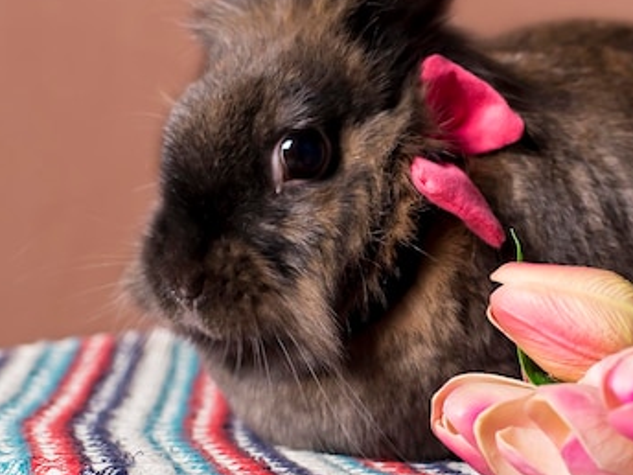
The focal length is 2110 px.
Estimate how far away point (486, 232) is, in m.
0.69
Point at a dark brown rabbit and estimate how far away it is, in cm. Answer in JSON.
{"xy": [400, 264], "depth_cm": 70.1}
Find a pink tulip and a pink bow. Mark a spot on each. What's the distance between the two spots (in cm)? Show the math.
Pink tulip: at (565, 448), depth ~ 55.5 cm
Pink bow: at (470, 137), depth ~ 71.6 cm
Offset in the image plane ~ 8.9 cm
Depth offset = 71.6 - 55.5 = 16.1 cm
Distance = sqrt(offset in the image plane**2 + depth offset**2) = sqrt(8.9**2 + 16.1**2) = 18.4 cm
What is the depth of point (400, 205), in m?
0.69
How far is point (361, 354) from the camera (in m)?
0.71
